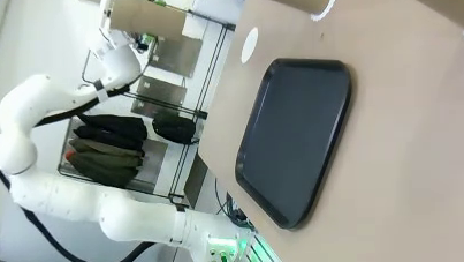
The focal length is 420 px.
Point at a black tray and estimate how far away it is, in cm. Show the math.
Pixel: (299, 109)
Opposite edges: (266, 211), (317, 60)
Apparent size = √((317 - 266)² + (211 - 60)²) = 159 px
Real size ≈ 26.3 cm
Distance from the camera = focal length × real size / apparent size = 420 × 26.3 / 159 = 69.5 cm
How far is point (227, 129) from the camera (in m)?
1.040
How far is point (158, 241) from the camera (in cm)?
111.2
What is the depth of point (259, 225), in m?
0.732
